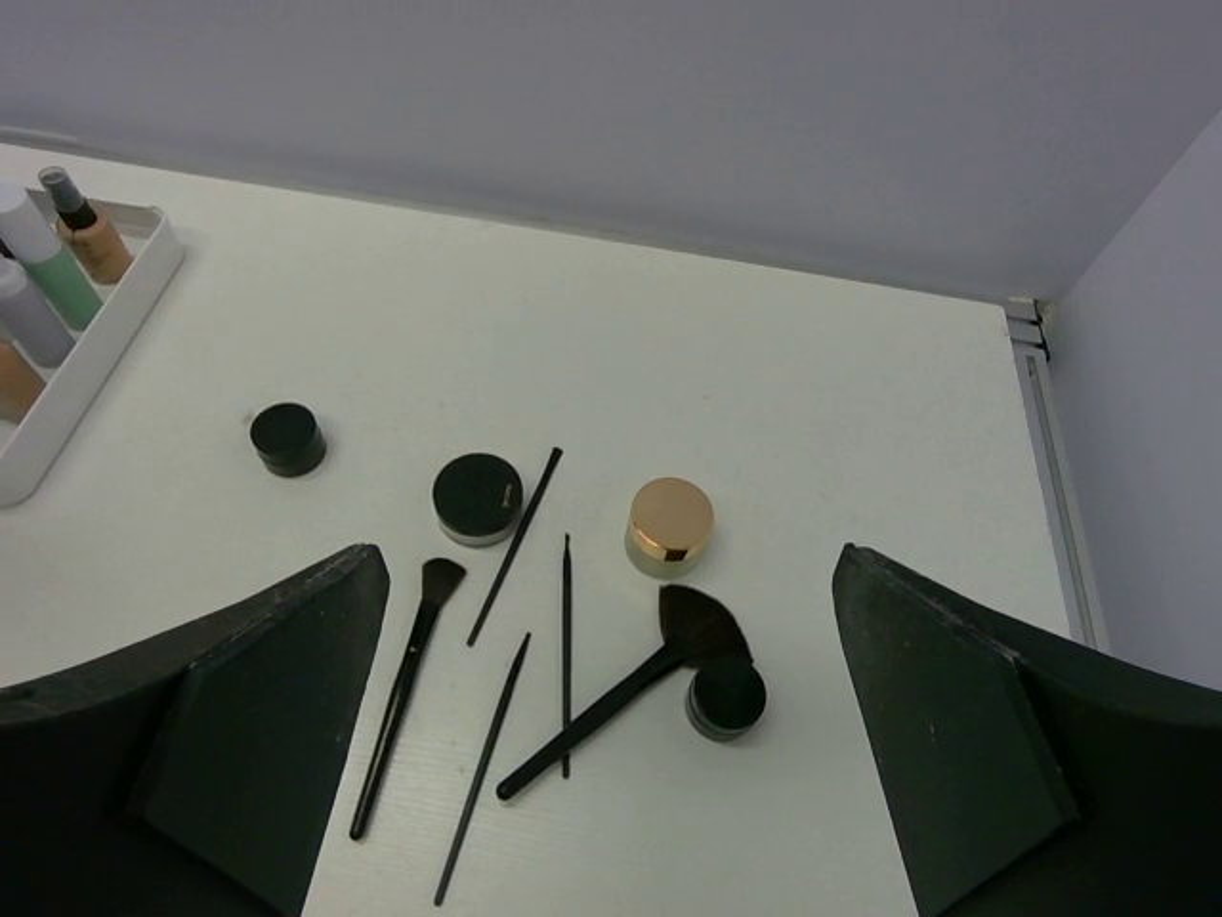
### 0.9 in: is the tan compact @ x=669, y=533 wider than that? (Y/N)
Y

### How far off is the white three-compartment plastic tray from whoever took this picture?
approximately 19.9 in

